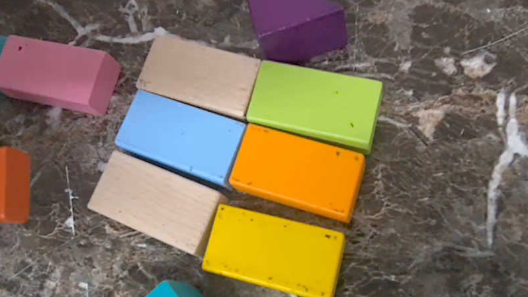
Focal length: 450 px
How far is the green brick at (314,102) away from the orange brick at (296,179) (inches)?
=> 1.4 in
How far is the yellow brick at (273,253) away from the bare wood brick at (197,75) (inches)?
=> 3.7 in
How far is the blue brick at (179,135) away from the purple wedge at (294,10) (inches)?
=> 3.0 in
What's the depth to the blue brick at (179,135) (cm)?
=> 21.4 cm
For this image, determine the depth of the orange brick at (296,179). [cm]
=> 20.1 cm
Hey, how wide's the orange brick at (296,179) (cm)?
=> 3.0 cm
